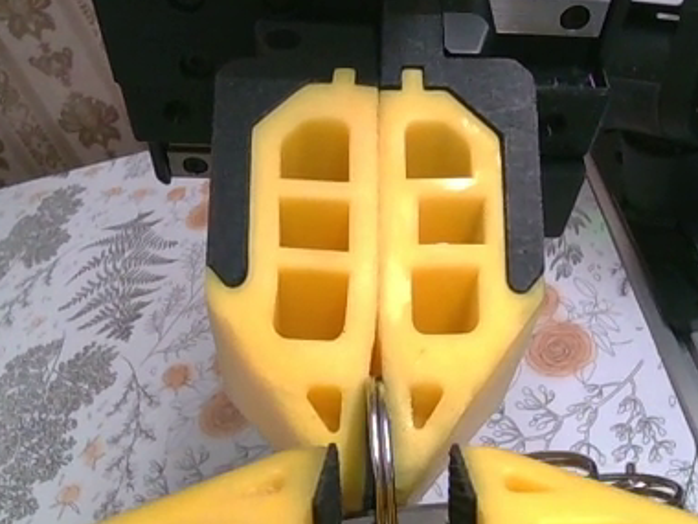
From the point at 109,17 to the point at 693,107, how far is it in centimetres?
31.4

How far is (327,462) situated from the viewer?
0.09m

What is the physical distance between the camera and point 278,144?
0.11 metres

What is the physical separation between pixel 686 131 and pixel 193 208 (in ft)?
1.36

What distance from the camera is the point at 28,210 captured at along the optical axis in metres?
0.72

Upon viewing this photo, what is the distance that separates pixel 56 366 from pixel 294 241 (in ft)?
1.55

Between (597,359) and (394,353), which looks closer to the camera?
(394,353)

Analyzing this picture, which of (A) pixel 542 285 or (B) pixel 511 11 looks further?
(B) pixel 511 11

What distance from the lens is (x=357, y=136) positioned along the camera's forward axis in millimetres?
112

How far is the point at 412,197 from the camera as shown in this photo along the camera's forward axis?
0.356ft

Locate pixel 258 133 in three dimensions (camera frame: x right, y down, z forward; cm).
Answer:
(-1.4, -2.0, 11.2)

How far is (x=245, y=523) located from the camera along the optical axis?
0.239 feet

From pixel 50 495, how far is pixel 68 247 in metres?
0.26

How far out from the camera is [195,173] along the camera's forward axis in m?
0.17

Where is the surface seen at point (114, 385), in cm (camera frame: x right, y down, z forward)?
(-15.9, 8.3, 49.9)

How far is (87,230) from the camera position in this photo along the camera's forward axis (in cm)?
65.8

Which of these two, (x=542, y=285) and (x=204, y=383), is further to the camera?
(x=204, y=383)

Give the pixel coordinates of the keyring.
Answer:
[381,469]
